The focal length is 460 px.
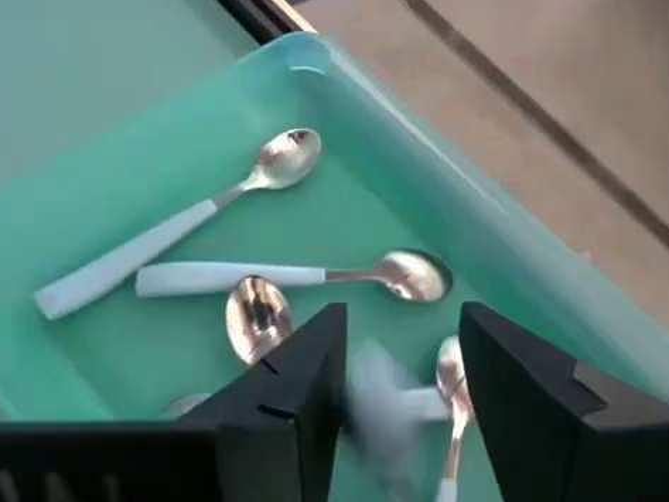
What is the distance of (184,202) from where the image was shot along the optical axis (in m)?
0.242

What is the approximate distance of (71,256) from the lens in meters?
0.216

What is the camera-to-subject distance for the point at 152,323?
0.221 metres

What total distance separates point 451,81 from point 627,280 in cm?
84.0

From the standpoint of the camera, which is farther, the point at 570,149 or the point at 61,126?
the point at 570,149

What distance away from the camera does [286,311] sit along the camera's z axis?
0.217 metres

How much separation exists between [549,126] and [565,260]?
1500 mm

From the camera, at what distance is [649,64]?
1.706m

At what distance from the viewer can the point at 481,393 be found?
0.091 meters

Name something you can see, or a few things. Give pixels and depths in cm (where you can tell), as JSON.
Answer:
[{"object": "mint-handled spoon", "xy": [381, 400]}, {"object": "teal bin", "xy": [388, 102], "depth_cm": 22.0}]

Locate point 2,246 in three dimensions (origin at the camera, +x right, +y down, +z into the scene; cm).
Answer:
(-12.5, -0.2, 18.4)

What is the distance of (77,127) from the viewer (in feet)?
0.864

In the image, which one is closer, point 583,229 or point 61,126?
point 61,126

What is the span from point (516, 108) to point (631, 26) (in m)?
0.799

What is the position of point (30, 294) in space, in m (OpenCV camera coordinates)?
(-0.134, 0.019, 0.215)

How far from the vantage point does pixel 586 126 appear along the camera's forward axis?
4.995 feet

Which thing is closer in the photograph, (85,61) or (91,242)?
(91,242)

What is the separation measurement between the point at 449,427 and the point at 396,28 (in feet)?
5.418
